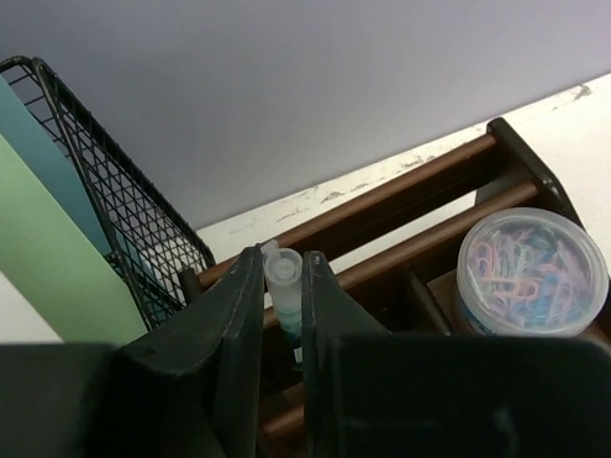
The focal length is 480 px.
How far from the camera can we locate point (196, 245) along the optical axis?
342 millimetres

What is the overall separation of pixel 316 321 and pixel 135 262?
0.457ft

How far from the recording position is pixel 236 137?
13.62 inches

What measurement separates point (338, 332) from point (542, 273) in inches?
6.15

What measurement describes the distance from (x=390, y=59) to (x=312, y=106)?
0.205ft

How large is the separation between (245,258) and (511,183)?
0.538 ft

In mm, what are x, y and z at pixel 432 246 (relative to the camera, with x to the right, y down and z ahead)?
(61, 8, 232)

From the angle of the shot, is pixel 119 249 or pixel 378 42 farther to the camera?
pixel 378 42

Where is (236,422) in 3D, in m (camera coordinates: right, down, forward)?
(-0.012, 0.034, 0.086)

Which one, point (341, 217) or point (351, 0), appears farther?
point (351, 0)

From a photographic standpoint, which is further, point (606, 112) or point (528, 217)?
point (606, 112)

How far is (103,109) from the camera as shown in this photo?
29.4 centimetres

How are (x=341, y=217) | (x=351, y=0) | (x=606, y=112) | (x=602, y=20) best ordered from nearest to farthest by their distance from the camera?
(x=341, y=217)
(x=351, y=0)
(x=602, y=20)
(x=606, y=112)

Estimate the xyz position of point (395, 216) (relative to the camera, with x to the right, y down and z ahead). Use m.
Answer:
(0.047, -0.007, 0.254)

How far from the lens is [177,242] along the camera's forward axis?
0.303 meters

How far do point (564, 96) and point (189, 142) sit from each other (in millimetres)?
314

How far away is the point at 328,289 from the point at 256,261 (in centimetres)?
3.1

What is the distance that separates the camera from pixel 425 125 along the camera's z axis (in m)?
0.395

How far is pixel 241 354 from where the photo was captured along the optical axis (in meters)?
0.091

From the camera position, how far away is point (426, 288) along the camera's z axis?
24.0 centimetres

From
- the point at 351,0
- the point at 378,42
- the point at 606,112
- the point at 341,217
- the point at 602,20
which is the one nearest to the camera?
the point at 341,217

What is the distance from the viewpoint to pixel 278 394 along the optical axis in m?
0.248

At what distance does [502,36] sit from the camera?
33.8 cm
